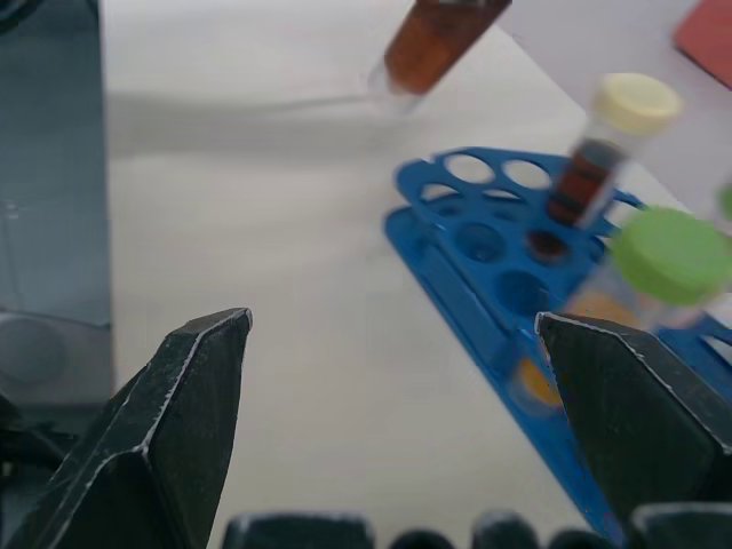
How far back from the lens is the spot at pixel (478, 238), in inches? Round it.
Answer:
10 in.
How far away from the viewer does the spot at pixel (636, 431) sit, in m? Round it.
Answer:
I'd say 0.07 m.
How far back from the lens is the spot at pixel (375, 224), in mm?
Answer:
I'd estimate 296 mm.
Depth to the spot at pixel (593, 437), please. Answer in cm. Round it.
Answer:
The depth is 8 cm.
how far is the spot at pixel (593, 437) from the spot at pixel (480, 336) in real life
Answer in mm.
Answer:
153 mm
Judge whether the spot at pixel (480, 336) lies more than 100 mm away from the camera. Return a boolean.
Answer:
true
